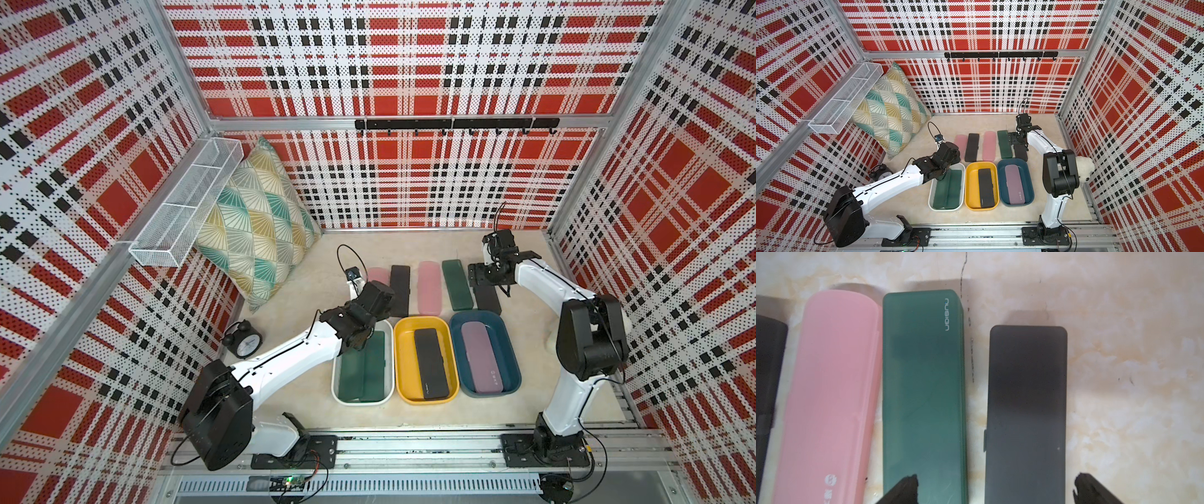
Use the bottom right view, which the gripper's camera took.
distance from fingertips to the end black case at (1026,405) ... 81 millimeters
